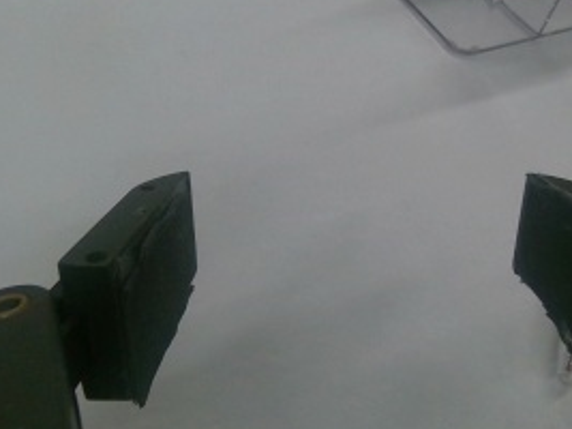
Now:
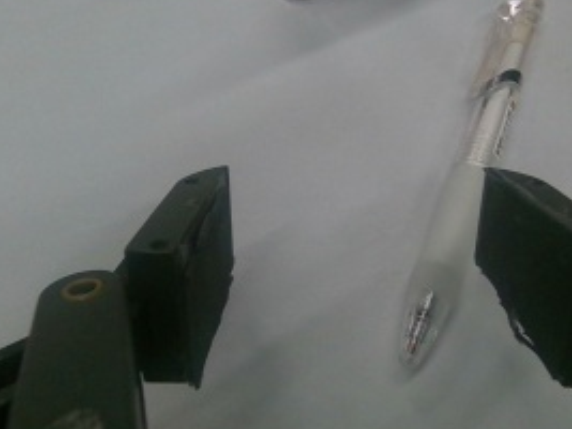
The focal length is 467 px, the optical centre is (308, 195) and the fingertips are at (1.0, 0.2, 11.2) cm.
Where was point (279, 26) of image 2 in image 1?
[440, 77]
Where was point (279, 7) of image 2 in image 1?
[442, 59]
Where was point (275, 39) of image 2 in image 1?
[435, 88]
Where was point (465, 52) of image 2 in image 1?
out of view
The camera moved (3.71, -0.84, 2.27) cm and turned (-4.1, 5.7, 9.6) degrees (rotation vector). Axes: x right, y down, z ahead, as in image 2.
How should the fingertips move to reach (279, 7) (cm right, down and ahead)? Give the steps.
In image 1: (442, 59)
Lens distortion: small
Without the rotation = (442, 59) rotated by (4.1, -5.7, -9.6) degrees = (369, 8)
Parallax in x = 369 - 279 = 90 px
Pixels from centre = 369 - 308 = 61 px
Depth = (focal length * move right - pixels from centre * move ahead) / parallax = (467 * 3.71 - 61 * 2.27) / 90 = (1732.57 - 138.47) / 90 = 1594.1 / 90 = 17.7 cm
Right of the camera = (x - centre x) * depth / focal length = (279 - 308) * 17.7 / 467 = -1.1 cm
Down from the camera = (y - centre y) * depth / focal length = (7 - 195) * 17.7 / 467 = -7.1 cm
Offset = (right, down, depth) - fingertips = (-1.1, -7.1, 17.7) - (1.0, 0.2, 11.2) = (-2.1, -7.3, 6.5) cm
Between the fingers? no
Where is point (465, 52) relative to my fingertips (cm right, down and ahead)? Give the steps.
In image 1: out of view, so can't triangulate
Estimated depth ~ 16.3 cm
Right of the camera = (x - centre x) * depth / focal length = (465 - 308) * 16.3 / 467 = 5.5 cm
Down from the camera = (y - centre y) * depth / focal length = (52 - 195) * 16.3 / 467 = -5.0 cm
Offset = (right, down, depth) - fingertips = (5.5, -5.0, 16.3) - (1.0, 0.2, 11.2) = (4.5, -5.2, 5.1) cm
Between the fingers? no
